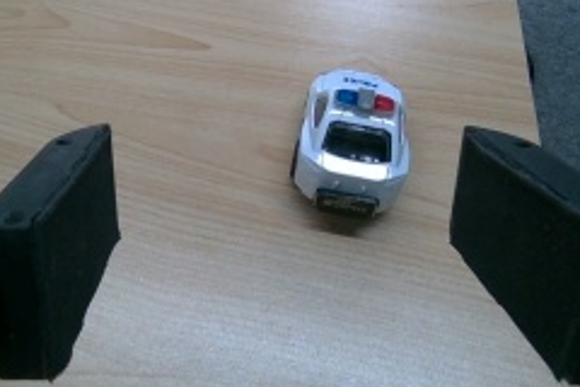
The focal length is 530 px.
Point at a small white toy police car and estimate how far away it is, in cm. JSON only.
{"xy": [351, 141], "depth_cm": 18.7}
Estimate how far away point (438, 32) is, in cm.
26.4
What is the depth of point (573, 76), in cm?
111.5
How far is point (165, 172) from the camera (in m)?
0.21
